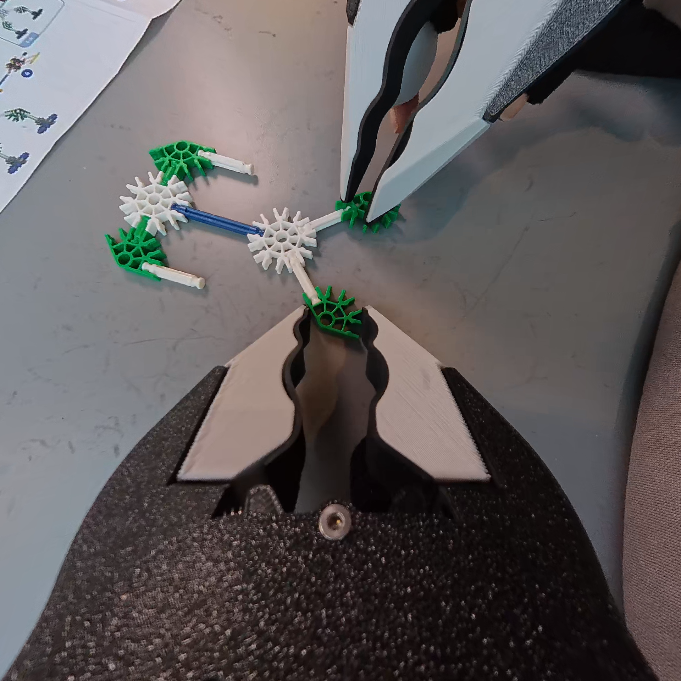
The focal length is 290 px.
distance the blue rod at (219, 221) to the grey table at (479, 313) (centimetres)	15.4
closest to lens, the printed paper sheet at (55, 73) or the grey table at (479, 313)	grey table
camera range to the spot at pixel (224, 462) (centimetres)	6.6
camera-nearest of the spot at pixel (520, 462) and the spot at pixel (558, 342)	spot at pixel (520, 462)
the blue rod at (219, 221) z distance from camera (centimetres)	16.1
